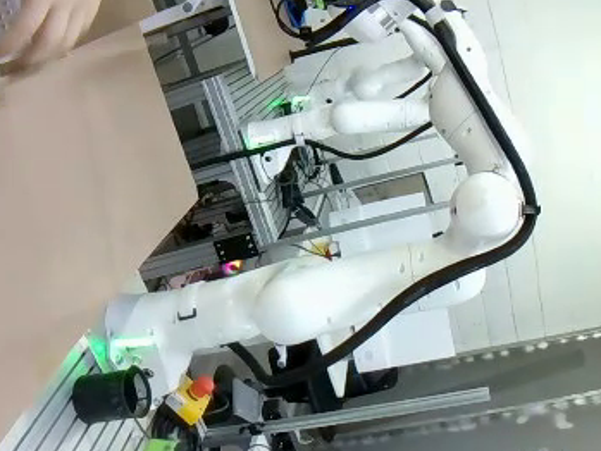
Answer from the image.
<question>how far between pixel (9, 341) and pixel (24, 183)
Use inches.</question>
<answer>Straight line: 7.9 in.</answer>
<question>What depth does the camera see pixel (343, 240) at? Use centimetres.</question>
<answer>Around 225.3 cm.</answer>
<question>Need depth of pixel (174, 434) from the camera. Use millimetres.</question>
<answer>Maybe 1143 mm.</answer>
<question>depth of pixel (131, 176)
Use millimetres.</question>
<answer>974 mm from the camera.</answer>
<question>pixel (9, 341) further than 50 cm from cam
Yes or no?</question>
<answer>yes</answer>
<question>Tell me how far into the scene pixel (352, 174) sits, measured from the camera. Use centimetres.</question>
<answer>Roughly 306.0 cm.</answer>
